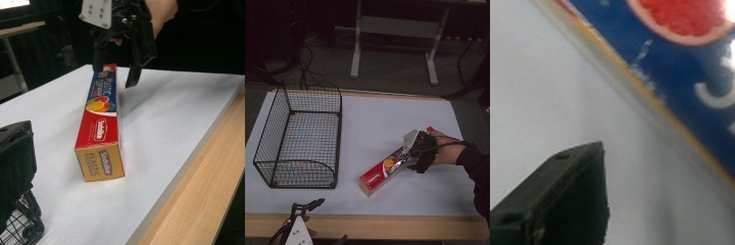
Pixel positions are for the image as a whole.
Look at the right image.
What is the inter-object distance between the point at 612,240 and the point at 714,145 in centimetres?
7.2

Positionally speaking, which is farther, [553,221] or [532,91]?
[532,91]

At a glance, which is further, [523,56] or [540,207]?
[523,56]

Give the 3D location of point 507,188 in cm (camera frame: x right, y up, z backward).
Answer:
(-3.7, -2.5, -16.3)

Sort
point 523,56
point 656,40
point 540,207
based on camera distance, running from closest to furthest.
point 540,207 → point 656,40 → point 523,56

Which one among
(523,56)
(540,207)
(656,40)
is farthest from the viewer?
(523,56)

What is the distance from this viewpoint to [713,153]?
11.1 centimetres

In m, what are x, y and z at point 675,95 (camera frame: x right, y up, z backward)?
(0.017, 0.007, -0.110)

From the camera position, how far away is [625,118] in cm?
16.4

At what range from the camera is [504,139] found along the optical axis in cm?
16.3

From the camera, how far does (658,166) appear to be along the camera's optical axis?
16.4 cm

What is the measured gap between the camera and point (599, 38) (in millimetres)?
110

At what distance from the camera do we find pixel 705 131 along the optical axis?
11.1 cm

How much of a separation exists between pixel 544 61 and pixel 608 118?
1.21 inches

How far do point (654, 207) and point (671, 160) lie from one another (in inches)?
0.79

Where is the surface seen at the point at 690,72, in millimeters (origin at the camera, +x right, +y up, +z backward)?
(21, 13, -110)

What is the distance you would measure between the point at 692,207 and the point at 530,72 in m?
0.080

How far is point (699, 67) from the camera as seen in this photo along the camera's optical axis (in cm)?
11.0

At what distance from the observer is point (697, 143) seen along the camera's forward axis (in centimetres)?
11.1

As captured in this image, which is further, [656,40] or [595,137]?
[595,137]

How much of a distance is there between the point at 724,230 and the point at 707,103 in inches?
3.03

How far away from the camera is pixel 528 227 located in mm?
68
